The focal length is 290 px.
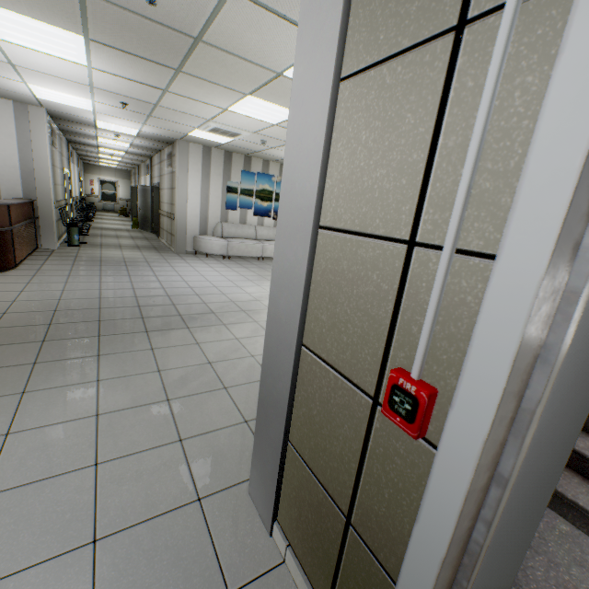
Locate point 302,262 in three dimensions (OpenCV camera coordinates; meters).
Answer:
(0.03, -0.13, 1.21)

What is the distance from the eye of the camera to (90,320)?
3812 mm

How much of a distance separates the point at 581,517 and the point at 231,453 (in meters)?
2.23

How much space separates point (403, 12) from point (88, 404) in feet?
9.71

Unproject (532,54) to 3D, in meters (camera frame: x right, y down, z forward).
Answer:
(0.46, -0.46, 0.57)

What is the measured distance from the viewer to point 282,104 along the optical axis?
4.66 meters

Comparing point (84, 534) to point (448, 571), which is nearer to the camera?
point (448, 571)

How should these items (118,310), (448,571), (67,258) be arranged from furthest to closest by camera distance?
(67,258) > (118,310) > (448,571)

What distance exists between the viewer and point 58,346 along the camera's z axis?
3109mm

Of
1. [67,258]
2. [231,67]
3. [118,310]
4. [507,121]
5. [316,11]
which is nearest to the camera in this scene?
[507,121]

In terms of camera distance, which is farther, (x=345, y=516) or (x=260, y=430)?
(x=260, y=430)

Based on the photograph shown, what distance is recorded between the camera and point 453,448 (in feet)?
2.30

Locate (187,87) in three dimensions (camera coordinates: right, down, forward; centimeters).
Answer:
(-163, -315, 449)

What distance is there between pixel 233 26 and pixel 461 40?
3057mm

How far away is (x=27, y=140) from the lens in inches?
271

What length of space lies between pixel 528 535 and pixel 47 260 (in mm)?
8401

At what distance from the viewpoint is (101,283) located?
5.36m

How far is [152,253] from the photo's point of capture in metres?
8.80

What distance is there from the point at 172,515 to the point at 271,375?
977 mm

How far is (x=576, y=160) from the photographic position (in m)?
0.50

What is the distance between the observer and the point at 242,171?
966 cm

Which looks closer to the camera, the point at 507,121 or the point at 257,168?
the point at 507,121

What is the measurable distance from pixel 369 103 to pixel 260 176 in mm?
9821
